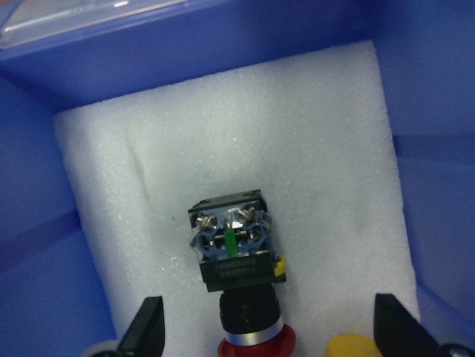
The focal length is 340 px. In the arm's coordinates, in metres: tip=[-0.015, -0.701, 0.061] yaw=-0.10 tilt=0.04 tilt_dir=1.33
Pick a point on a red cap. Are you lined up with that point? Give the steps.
Red cap: at (280, 346)
Spot straight below the gripper: (266, 303)
Offset right in the image ≈ 0.007 m
Offset up in the image ≈ -0.021 m
Image right, in the arm's axes = (cos(yaw), sin(yaw)) = (cos(-0.10), sin(-0.10)) = (0.995, -0.100)
Image up, in the arm's axes = (-sin(yaw), cos(yaw)) = (0.100, 0.995)
Move = offset right × image right + offset up × image up = 0.007 × (0.995, -0.100) + (-0.021) × (0.100, 0.995) = (0.005, -0.022) m
Target = tip + move = (-0.015, -0.701) + (0.005, -0.022) = (-0.010, -0.723) m
Length of the move = √(0.005² + (-0.022)²) = 0.023 m
Lined up (within 0.02 m)? 0.023 ≥ 0.02, so no
